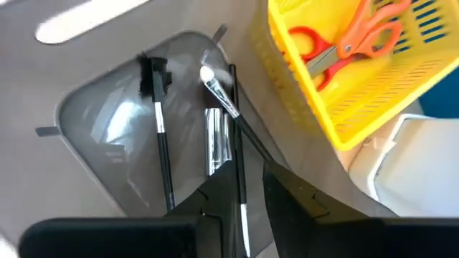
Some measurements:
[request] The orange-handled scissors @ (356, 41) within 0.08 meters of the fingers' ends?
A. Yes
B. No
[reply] B
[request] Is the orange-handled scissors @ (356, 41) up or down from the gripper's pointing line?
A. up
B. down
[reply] A
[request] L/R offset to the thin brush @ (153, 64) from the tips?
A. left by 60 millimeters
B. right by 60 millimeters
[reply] A
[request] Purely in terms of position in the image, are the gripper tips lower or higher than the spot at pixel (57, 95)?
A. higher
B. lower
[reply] B
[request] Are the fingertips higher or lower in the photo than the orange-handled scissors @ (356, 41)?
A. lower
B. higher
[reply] A
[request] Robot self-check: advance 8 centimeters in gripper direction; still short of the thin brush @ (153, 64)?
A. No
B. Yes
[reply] A
